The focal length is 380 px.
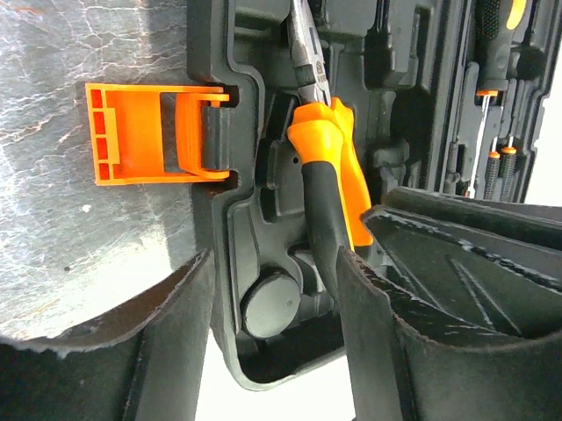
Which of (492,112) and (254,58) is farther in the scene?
(492,112)

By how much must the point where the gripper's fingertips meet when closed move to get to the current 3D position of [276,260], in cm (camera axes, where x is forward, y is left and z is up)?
(4.4, 0.0, -0.7)

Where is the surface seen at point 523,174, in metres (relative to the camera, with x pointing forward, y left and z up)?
(0.323, -0.207, 0.031)

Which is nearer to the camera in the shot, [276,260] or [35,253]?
[35,253]

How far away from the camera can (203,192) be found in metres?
0.153

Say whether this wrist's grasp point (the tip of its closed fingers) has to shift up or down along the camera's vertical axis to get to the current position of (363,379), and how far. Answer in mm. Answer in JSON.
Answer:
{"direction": "down", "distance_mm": 23}

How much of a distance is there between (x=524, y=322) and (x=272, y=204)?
0.107 m

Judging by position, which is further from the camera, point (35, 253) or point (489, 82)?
point (489, 82)

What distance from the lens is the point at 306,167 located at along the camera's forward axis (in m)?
0.161

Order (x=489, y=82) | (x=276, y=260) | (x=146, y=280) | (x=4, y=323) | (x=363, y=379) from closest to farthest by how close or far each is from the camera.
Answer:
(x=363, y=379)
(x=4, y=323)
(x=146, y=280)
(x=276, y=260)
(x=489, y=82)

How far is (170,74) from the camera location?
153mm

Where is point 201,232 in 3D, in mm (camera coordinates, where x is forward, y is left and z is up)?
(165, 34, -10)

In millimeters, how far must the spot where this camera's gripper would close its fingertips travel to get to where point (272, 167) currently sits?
42

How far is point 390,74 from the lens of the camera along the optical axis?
0.644ft

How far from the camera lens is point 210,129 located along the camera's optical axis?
0.136 meters

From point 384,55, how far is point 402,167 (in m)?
0.068

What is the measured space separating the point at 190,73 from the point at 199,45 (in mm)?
12

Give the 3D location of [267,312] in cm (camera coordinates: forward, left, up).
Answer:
(18.7, 0.7, -5.0)

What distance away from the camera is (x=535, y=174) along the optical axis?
42.2 cm

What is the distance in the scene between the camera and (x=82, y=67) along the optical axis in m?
0.133

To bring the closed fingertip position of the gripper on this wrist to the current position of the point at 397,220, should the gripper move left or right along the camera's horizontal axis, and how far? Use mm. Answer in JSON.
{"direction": "right", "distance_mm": 50}

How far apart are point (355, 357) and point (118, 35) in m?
0.135

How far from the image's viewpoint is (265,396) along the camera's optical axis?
0.238 meters

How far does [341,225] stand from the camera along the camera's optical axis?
159 mm

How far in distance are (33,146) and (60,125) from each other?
1.1 centimetres

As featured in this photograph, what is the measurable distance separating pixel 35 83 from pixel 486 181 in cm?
29.7

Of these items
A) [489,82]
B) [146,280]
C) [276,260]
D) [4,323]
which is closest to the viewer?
[4,323]
